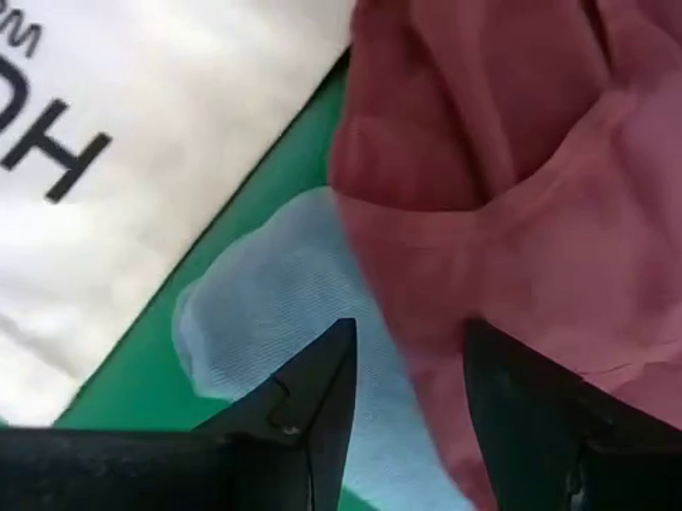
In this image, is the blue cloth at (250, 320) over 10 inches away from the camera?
No.
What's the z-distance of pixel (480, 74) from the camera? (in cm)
About 13.6 centimetres.
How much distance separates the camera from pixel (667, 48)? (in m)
About 0.131 metres.
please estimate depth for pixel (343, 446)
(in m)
About 0.087 metres.
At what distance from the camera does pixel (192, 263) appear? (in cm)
About 17.7 centimetres.
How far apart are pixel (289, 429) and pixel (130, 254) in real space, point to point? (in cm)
About 13.7 centimetres.
